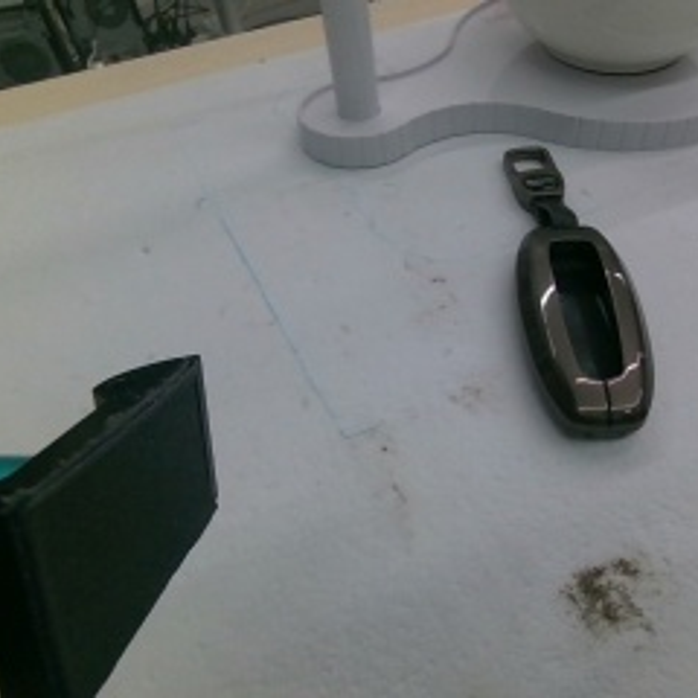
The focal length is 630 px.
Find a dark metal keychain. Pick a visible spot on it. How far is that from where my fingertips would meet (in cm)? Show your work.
Where the fingertips would meet: pixel (499, 390), depth ≈ 11.4 cm
Dark metal keychain: pixel (583, 327), depth ≈ 20.8 cm
Ahead = object depth − fingertip depth = 20.8 − 11.4 = 9.4 cm
Right of the fingertips ≈ 3.6 cm
Down from the fingertips ≈ -1.5 cm
Distance = √(ahead² + right² + down²) = √(9.4² + 3.6² + (-1.5)²) = 10.2 cm
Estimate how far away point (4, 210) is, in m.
0.274
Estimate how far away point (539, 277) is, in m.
0.220
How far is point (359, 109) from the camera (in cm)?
29.0
